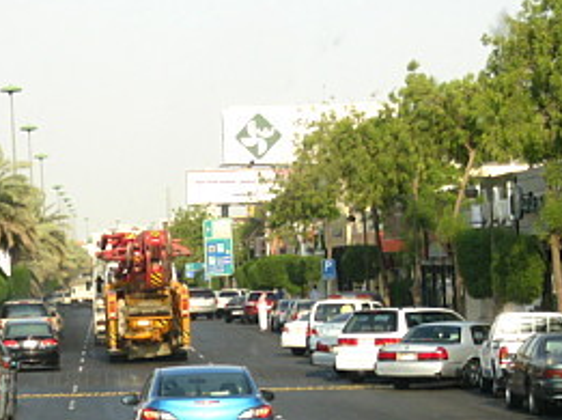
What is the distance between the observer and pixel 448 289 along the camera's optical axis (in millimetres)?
79559

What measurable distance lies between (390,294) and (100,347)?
1460 cm

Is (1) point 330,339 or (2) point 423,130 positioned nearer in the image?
(1) point 330,339

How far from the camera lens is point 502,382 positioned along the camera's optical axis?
1457 inches

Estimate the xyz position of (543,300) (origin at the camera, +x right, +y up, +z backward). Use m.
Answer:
(7.91, -2.74, -53.85)

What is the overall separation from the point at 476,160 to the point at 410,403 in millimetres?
19369

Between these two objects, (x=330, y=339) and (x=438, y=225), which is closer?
(x=330, y=339)

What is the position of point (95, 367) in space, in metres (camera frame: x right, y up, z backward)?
(-5.65, -4.79, -53.75)

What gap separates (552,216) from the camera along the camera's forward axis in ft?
143

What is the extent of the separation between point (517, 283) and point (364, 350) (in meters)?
7.79

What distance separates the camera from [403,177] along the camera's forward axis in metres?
65.3

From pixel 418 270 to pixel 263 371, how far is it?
29234 mm

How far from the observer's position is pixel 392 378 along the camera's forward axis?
136ft

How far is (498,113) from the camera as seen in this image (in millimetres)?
46164

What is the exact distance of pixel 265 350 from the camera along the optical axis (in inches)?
2488

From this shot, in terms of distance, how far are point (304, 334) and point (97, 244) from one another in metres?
7.74

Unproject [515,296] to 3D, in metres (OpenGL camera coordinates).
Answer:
(6.59, -2.43, -50.19)

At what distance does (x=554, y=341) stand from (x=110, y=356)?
88.7 ft

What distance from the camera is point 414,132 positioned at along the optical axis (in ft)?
195

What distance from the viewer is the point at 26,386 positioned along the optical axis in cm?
4469
